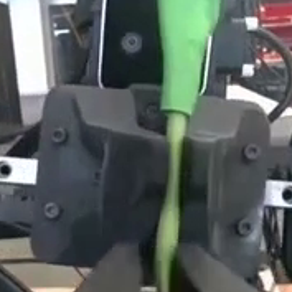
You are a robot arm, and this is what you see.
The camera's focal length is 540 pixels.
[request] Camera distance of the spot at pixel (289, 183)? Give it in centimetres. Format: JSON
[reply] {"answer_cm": 19.0}
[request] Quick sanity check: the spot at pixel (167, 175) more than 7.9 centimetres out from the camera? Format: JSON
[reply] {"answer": true}
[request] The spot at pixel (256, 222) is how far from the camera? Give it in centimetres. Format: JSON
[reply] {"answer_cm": 16.8}
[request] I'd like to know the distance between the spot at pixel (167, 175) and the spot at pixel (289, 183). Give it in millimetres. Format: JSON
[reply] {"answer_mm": 81}
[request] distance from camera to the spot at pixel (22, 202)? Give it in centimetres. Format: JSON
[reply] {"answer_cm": 18.4}
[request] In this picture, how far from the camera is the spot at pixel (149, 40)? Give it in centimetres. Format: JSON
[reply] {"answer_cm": 21.2}
